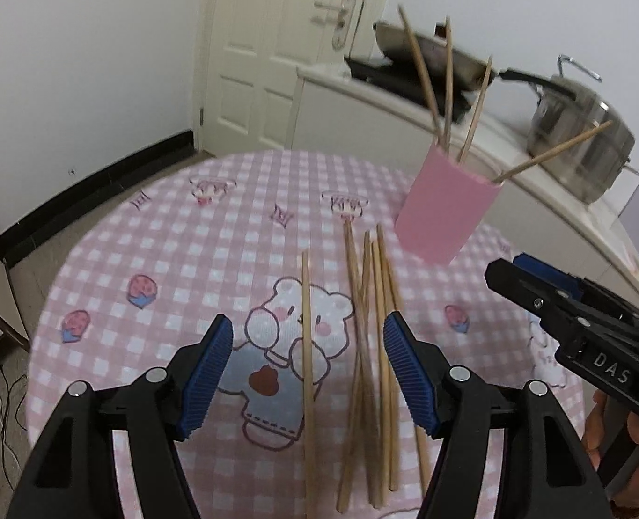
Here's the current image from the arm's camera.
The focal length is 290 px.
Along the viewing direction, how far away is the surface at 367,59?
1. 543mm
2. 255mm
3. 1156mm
1
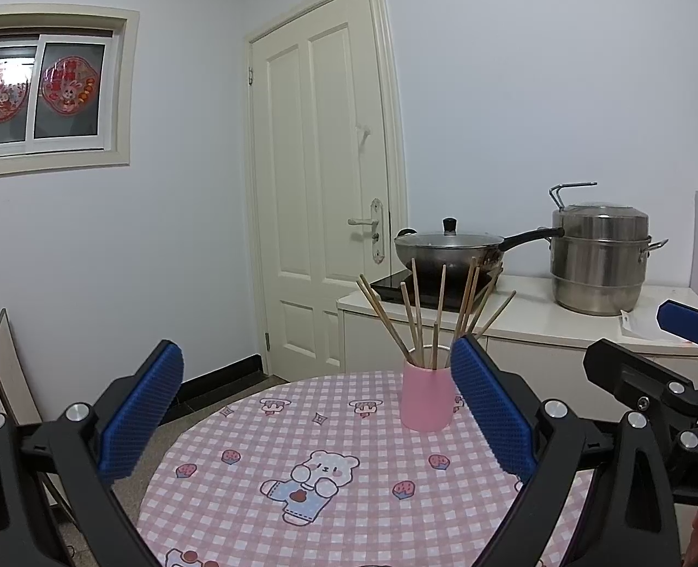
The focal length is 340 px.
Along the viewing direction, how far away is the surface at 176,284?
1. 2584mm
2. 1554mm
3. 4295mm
2
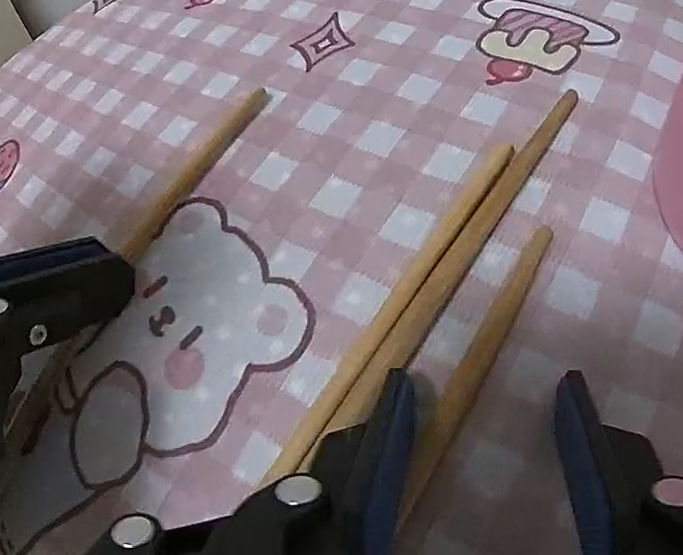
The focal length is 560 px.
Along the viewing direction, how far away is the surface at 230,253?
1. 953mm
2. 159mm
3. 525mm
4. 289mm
2
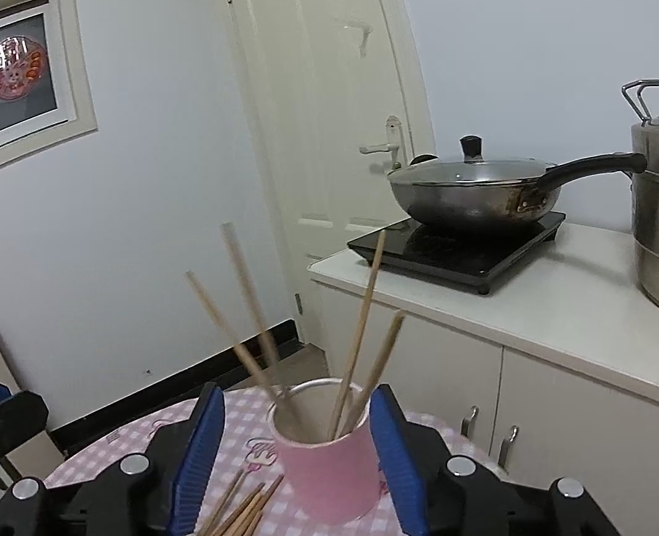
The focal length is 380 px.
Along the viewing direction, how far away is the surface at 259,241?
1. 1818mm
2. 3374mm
1
